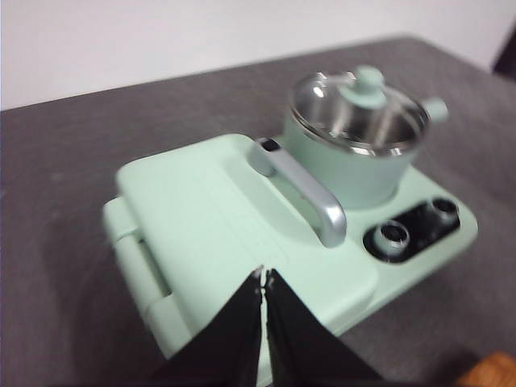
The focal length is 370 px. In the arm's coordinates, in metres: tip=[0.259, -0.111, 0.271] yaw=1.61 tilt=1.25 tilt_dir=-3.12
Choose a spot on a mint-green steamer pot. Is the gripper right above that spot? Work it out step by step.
Mint-green steamer pot: at (348, 144)
Going straight down, the gripper lands: below the image
Offset right in the image ≈ 0.088 m
Offset up in the image ≈ 0.234 m
Image right, in the arm's axes = (cos(yaw), sin(yaw)) = (cos(1.61), sin(1.61)) = (-0.039, 0.999)
Image up, in the arm's axes = (-sin(yaw), cos(yaw)) = (-0.999, -0.039)
Move = offset right × image right + offset up × image up = 0.088 × (-0.039, 0.999) + 0.234 × (-0.999, -0.039) = (-0.237, 0.079) m
Goal = tip + move = (0.259, -0.111) + (-0.237, 0.079) = (0.022, -0.032) m
Distance to move = √((-0.237)² + 0.079²) = 0.250 m
Lined up (within 0.02 m)? 0.250 ≥ 0.02, so no
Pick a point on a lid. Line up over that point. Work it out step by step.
Lid: at (350, 110)
Going straight down, the gripper lands: below the image
Offset right in the image ≈ 0.101 m
Offset up in the image ≈ 0.299 m
Image right, in the arm's axes = (cos(yaw), sin(yaw)) = (cos(1.61), sin(1.61)) = (-0.039, 0.999)
Image up, in the arm's axes = (-sin(yaw), cos(yaw)) = (-0.999, -0.039)
Move = offset right × image right + offset up × image up = 0.101 × (-0.039, 0.999) + 0.299 × (-0.999, -0.039) = (-0.303, 0.089) m
Goal = tip + move = (0.259, -0.111) + (-0.303, 0.089) = (-0.044, -0.022) m
Distance to move = √((-0.303)² + 0.089²) = 0.316 m
Lined up already (within 0.02 m)? 0.316 ≥ 0.02, so no
